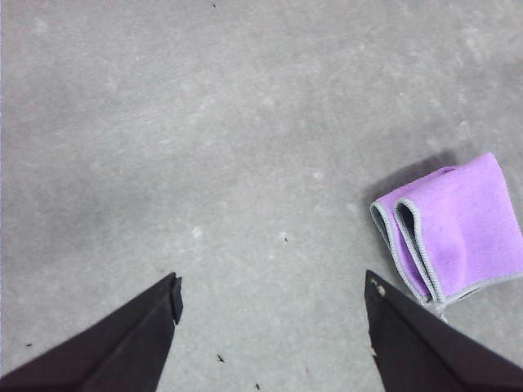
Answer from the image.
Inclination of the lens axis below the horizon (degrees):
76
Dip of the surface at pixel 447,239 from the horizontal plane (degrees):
9
